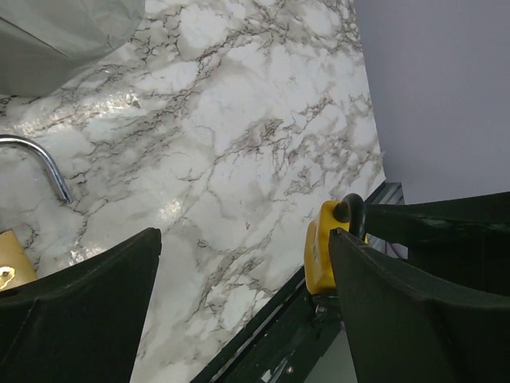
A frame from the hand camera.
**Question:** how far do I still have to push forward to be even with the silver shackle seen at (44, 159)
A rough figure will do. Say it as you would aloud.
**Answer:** Eight centimetres

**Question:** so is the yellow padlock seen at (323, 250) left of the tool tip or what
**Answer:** No

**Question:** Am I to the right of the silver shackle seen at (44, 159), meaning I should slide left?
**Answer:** Yes

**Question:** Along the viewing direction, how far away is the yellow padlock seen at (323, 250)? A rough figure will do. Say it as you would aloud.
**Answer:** Sixteen centimetres

